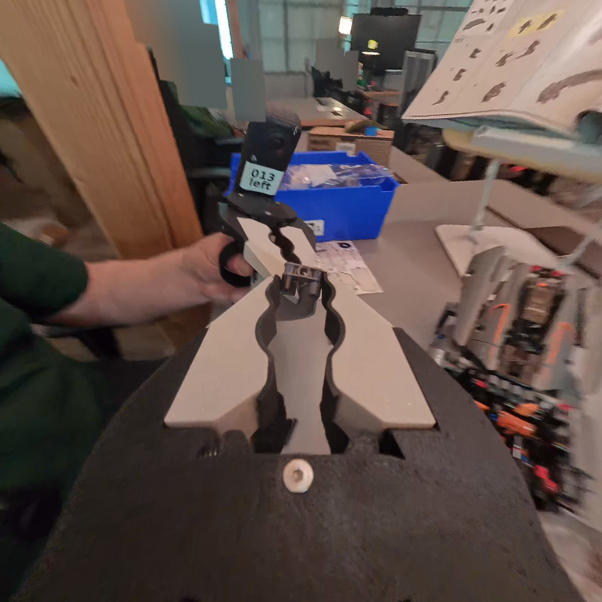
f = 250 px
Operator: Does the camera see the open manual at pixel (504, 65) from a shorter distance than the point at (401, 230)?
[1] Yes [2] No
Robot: 1
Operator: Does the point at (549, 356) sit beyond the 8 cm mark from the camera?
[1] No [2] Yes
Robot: 2
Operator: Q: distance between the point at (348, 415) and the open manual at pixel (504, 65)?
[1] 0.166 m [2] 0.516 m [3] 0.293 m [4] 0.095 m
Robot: 2
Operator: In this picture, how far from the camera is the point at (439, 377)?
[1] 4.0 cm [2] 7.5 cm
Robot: 2
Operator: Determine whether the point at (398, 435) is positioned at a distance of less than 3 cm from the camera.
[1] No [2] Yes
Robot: 1
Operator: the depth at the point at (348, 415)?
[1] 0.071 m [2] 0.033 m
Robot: 1
